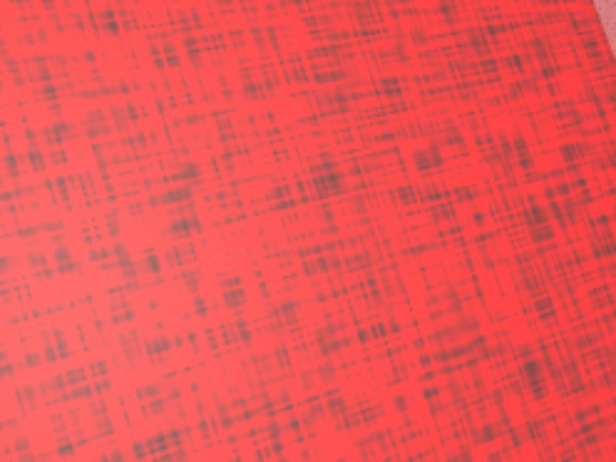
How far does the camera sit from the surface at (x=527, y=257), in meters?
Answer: About 0.326m
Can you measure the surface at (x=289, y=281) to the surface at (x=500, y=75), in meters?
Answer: About 0.164m
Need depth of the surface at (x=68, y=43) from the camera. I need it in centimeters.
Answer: About 27.5cm
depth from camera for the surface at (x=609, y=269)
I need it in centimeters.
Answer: About 34.2cm
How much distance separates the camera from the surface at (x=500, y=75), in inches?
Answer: About 13.8in
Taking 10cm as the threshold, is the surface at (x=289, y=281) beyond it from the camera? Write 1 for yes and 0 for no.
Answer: 1
